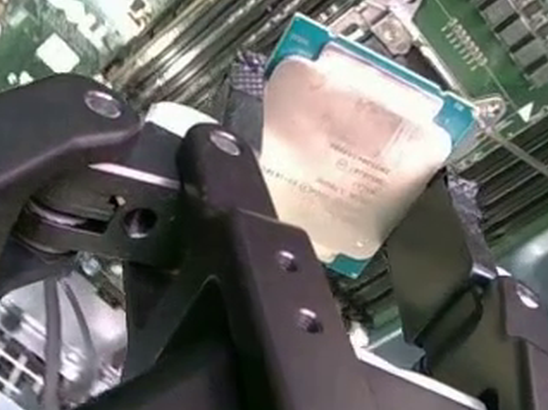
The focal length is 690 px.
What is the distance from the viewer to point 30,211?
98mm

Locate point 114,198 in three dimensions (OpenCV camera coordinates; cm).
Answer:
(-2.4, -0.1, 10.4)

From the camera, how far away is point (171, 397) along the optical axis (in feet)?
0.23

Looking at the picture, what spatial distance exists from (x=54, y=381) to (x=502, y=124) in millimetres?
204

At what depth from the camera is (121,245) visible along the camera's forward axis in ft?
0.34

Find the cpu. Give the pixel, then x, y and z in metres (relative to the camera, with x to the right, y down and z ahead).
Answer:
(352, 150), at (0.017, -0.012, 0.146)

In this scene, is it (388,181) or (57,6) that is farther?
(57,6)

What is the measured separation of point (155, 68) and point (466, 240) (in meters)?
0.16

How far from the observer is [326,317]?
8.2 centimetres

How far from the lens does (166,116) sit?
125 millimetres

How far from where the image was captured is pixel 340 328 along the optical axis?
0.08 meters

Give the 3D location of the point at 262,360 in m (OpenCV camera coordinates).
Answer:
(-0.001, 0.016, 0.072)

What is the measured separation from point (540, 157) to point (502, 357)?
0.19 m

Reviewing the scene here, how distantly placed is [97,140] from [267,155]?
54 millimetres

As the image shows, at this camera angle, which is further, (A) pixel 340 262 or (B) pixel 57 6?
(B) pixel 57 6

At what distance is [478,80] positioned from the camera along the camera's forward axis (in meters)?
0.26

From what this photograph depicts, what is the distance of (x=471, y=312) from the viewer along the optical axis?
0.398 ft
